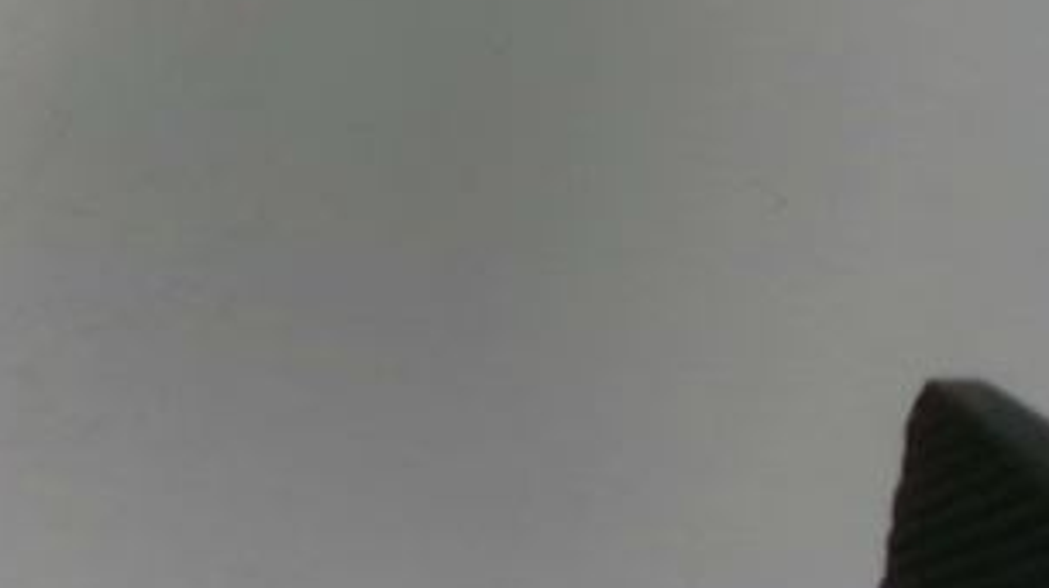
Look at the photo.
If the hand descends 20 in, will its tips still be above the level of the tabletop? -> No.
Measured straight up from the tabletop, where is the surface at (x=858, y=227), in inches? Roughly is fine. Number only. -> 0
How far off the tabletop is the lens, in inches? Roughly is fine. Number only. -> 16
